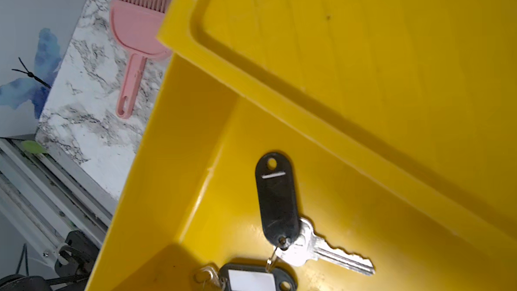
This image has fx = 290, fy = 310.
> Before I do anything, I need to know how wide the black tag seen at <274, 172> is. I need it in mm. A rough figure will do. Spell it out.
Twenty-one millimetres
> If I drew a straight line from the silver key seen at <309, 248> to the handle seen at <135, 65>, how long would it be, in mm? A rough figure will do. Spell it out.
Three hundred thirty-eight millimetres
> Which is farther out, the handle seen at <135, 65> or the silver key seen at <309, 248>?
The handle
